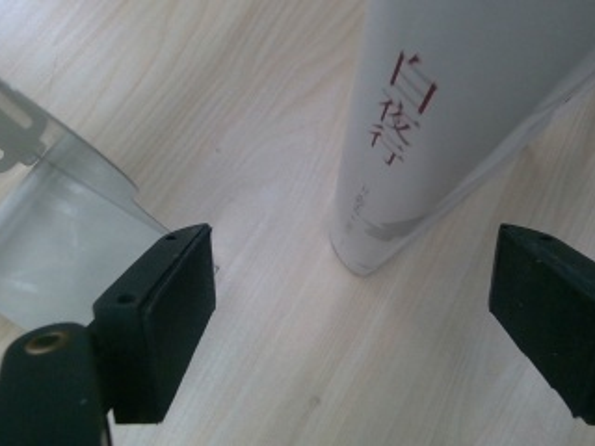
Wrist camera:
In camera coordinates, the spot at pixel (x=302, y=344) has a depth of 0.227 metres.
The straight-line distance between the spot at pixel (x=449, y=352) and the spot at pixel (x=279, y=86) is 0.199 metres.
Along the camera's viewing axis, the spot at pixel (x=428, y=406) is 0.217 metres out.
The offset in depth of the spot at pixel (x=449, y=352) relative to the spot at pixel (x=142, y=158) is -0.035 metres.
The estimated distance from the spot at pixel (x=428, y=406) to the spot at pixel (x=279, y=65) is 0.234 metres.
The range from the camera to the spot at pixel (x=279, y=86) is 0.275 metres.
